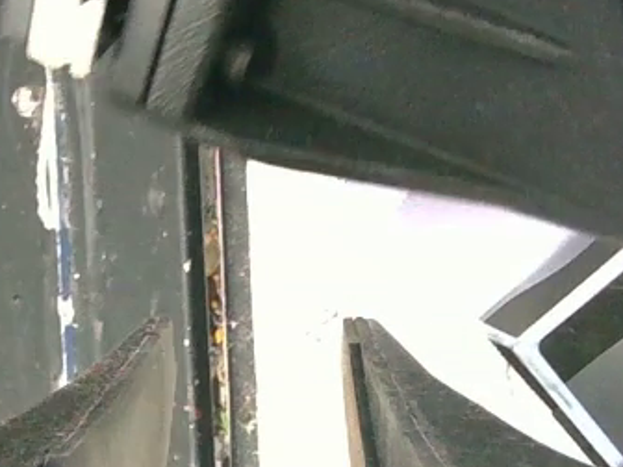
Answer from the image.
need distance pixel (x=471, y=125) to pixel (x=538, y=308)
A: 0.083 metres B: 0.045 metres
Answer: A
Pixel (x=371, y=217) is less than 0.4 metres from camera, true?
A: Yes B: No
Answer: A
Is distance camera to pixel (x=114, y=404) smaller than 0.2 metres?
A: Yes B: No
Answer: A
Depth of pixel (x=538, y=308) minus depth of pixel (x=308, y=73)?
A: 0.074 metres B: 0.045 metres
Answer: A
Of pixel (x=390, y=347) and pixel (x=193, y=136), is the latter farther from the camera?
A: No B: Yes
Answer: A
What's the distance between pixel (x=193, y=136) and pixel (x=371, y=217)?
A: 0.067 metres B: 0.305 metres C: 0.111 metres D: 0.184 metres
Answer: C
